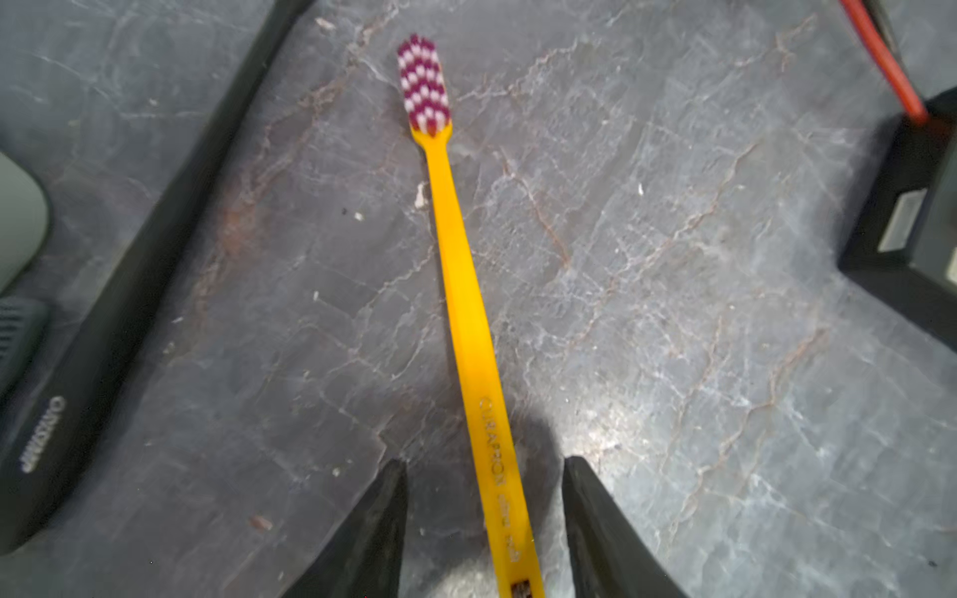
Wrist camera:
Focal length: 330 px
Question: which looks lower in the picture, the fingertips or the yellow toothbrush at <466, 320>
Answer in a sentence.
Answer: The fingertips are lower in the picture.

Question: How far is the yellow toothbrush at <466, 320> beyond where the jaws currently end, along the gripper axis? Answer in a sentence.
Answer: The fingertips would come level with the yellow toothbrush at <466, 320> after a forward move of 0.021 meters.

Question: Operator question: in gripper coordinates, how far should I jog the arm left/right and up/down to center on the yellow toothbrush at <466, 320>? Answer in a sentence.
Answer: The sideways and vertical offset from the gripper's axis to the yellow toothbrush at <466, 320> is 0.005 meters to the left and 0.037 meters up.

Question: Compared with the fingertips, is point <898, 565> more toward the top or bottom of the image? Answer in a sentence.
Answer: Point <898, 565> is nearer the bottom of the image than the fingertips.

